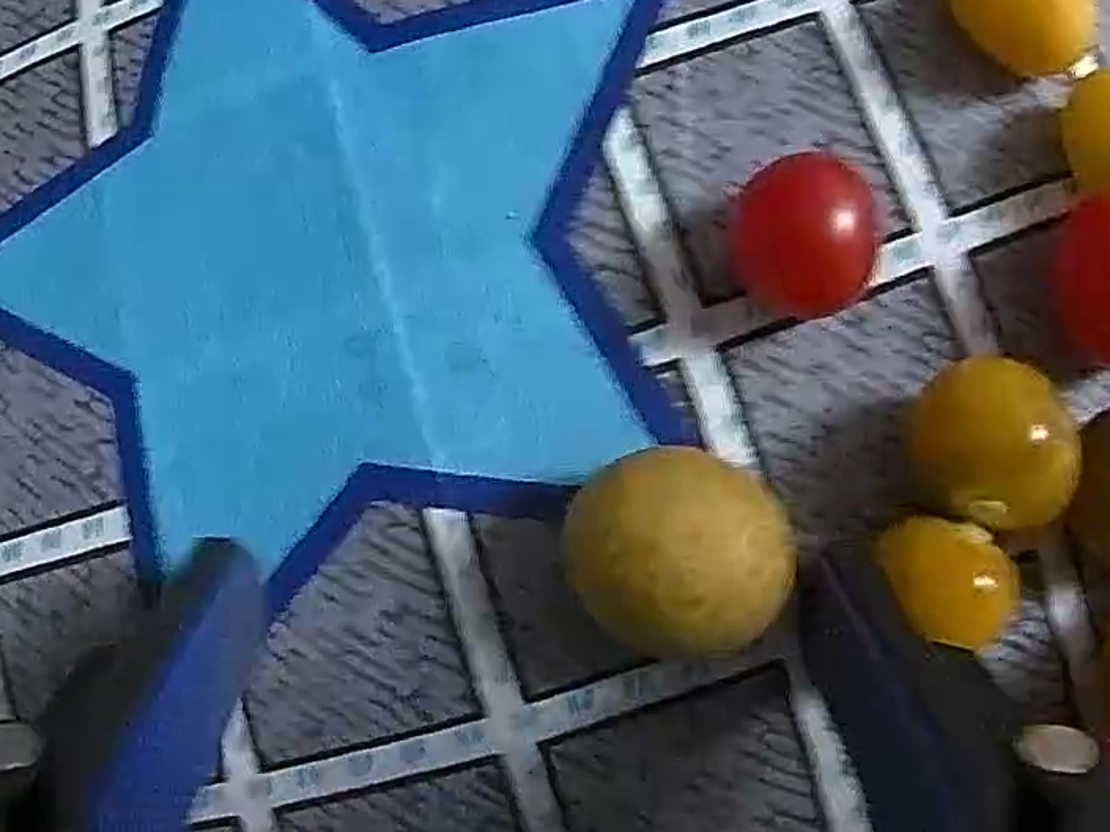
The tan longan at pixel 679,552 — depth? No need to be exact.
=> 0.10 meters
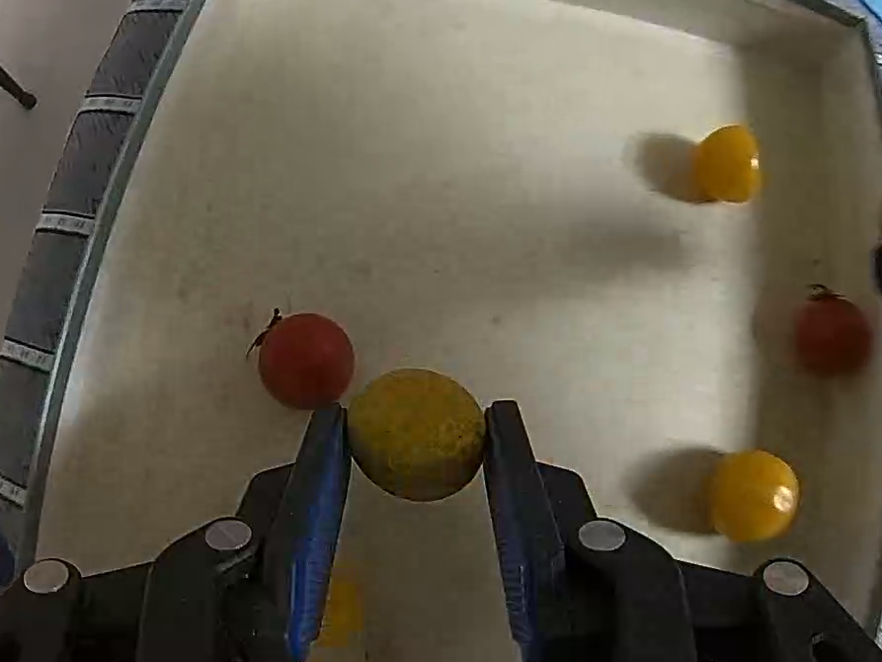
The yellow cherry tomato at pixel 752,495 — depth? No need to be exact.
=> 0.12 meters
